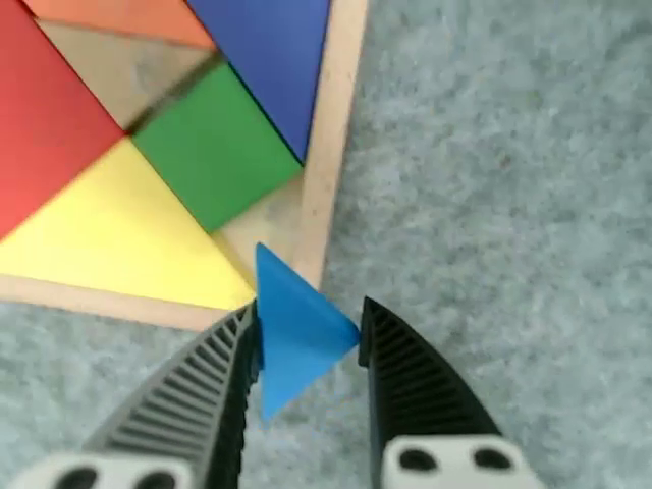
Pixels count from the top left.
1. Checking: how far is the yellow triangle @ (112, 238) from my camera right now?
14.2 cm.
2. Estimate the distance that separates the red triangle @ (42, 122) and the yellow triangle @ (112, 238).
3.7 cm.
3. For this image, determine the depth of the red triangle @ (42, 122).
12.8 cm.
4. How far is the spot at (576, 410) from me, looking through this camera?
17.4 cm.
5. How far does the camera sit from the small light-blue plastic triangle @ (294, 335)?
12.1 cm.
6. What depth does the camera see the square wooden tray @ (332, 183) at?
13.6 cm.
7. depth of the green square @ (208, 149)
13.2 cm.
